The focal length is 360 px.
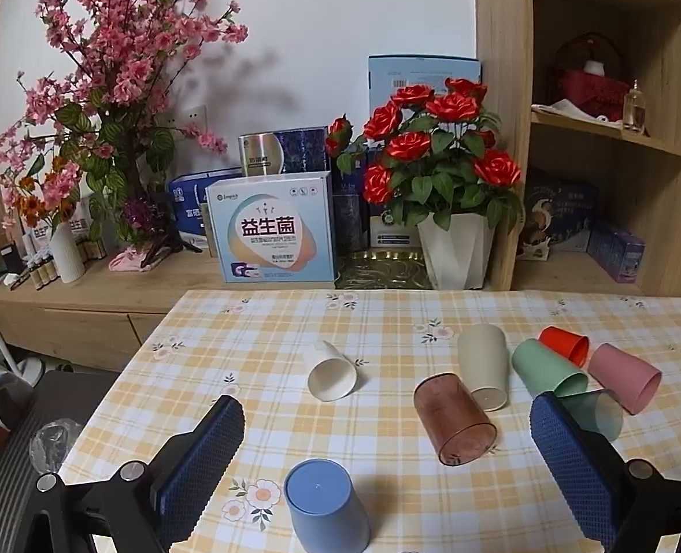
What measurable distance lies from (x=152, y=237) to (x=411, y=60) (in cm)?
88.3

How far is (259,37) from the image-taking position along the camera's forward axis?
2.677ft

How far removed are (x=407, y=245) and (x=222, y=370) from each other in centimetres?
59.0

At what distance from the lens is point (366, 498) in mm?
317

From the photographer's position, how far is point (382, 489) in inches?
12.87

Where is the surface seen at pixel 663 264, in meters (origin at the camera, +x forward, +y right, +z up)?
(0.565, 0.734, 0.040)

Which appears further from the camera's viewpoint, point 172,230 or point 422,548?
point 172,230

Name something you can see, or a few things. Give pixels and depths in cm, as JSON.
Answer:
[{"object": "blue cup", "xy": [326, 511], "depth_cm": 21.8}, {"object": "probiotic box", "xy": [274, 228], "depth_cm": 75.6}]

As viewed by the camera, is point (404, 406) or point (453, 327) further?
point (453, 327)

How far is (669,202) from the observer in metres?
0.530

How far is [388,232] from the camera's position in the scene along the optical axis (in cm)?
91.9

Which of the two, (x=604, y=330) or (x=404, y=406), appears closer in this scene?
(x=404, y=406)

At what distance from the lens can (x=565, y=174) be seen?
0.822m

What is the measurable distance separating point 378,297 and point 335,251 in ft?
0.621

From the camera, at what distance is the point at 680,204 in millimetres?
494

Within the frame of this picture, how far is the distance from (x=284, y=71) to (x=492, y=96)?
1.818 ft

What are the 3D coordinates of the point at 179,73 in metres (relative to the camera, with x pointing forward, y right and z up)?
(0.887, -0.514, 0.623)

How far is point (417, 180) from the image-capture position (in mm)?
528
